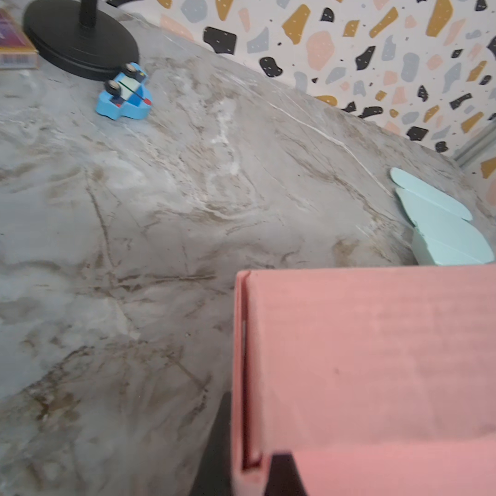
Q: If you swept your gaze across the photo from one side edge to the other, which edge, right or left, should you start from to reach the pink box seen at 464,379 as early as possible?
A: right
Q: Compared with the right side of the image, does the left side show more or less of the toy car?
A: more
